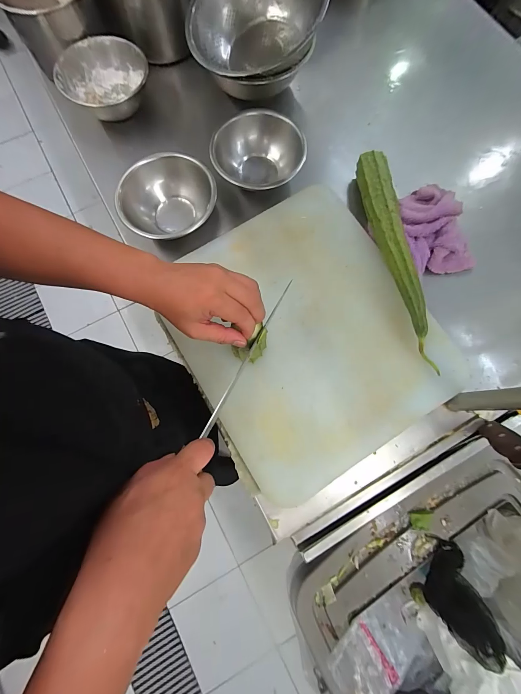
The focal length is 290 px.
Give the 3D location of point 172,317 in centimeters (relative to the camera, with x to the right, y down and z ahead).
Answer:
(-8.9, -3.0, 29.3)

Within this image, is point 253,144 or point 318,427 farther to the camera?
point 253,144

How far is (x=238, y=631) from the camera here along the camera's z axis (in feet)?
3.625

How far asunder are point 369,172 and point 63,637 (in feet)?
2.013

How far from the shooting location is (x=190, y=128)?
63.0 cm

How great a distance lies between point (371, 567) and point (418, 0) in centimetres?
119.3

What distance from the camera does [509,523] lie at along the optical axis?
0.489 m

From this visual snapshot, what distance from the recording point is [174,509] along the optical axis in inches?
8.17

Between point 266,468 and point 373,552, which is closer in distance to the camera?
point 266,468

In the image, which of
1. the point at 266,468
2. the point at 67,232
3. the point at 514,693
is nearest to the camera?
the point at 67,232

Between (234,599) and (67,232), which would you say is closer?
(67,232)

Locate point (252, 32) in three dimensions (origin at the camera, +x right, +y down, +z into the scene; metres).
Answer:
(-0.015, -0.591, 0.542)

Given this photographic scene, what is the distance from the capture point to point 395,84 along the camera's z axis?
674mm

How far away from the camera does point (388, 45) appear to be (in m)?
0.660

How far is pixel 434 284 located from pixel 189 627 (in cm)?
146.6

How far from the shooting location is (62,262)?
28.2 centimetres

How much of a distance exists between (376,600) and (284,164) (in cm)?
75.2

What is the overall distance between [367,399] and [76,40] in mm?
779

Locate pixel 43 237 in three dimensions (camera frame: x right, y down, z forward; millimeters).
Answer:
(-207, -105, 277)

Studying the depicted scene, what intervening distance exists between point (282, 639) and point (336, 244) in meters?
1.419

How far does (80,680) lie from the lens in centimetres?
15.6

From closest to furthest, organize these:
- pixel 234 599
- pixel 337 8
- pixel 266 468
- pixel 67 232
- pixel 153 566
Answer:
pixel 153 566 < pixel 67 232 < pixel 266 468 < pixel 337 8 < pixel 234 599

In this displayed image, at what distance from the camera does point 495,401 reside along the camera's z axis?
1.139ft
